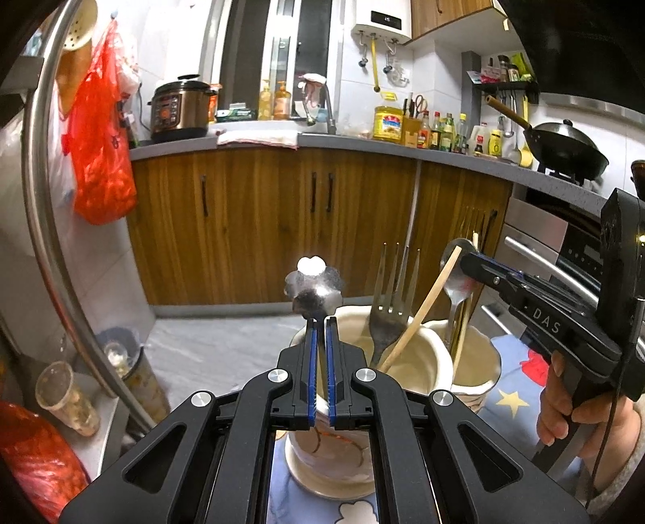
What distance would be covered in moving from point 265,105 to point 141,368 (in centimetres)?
135.3

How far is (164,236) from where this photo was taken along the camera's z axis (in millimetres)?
828

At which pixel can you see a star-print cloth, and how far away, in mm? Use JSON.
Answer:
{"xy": [507, 398], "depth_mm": 220}

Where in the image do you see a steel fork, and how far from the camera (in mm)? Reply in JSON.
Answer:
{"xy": [389, 306], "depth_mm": 141}

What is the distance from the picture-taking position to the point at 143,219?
0.772 m

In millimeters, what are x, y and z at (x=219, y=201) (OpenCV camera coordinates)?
(-375, -235, 823)

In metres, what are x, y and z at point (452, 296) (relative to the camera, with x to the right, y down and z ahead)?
(0.110, 0.026, 0.191)

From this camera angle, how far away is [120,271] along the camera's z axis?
0.720 m

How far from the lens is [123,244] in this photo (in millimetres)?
738

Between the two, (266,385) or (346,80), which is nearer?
(266,385)

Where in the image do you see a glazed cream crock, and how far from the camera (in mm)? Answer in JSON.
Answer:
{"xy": [419, 363], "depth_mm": 129}

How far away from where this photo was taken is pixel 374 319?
0.141 m

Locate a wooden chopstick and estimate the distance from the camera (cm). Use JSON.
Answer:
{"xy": [423, 310], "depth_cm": 13.1}

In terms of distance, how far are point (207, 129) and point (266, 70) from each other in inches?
26.51

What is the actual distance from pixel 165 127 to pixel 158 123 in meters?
0.039

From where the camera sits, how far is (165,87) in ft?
2.077

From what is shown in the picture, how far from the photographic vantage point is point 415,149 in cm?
85.5

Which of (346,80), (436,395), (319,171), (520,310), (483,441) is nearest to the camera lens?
(483,441)

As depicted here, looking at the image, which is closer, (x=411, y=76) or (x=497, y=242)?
(x=497, y=242)

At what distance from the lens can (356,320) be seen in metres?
0.147

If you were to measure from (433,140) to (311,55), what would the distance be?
0.961m
